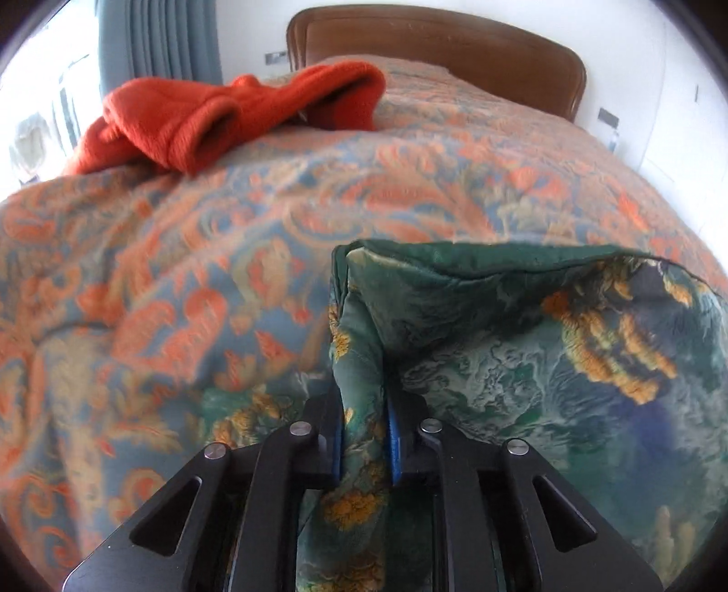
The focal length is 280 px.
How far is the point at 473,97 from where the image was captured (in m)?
0.818

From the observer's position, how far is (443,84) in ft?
2.969

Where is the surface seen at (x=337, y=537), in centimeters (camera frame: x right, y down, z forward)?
(-0.7, 7.3, 6.3)

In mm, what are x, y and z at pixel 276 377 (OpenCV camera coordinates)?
(-37, 34, 117)

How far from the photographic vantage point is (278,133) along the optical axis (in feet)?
1.056

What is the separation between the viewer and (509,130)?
50.0 cm

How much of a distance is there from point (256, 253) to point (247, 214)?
0.051m

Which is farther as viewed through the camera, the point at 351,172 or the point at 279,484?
the point at 351,172

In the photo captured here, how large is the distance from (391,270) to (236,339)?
80mm

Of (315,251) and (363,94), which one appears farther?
(363,94)

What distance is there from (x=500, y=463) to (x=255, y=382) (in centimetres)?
10.2

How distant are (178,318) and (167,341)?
0.053ft

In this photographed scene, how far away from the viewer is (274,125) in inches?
12.70

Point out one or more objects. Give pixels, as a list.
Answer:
- wooden headboard (437, 50)

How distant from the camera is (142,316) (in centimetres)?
13.6

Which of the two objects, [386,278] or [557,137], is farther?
[557,137]

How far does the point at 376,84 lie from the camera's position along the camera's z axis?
0.364 m

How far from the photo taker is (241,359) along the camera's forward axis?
0.119 m
